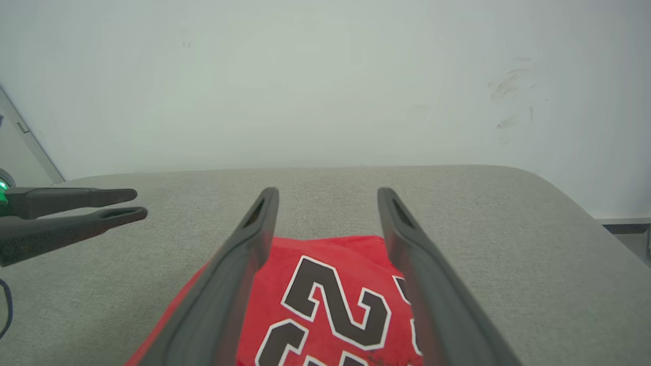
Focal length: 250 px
Looking at the spot at x=292, y=284 and the spot at x=344, y=133, the camera sits closer to the spot at x=292, y=284.
Seen from the camera, the spot at x=533, y=26 lies at a depth of 49 cm.
Measured from the camera, the garment at x=285, y=259 is 22 cm away.
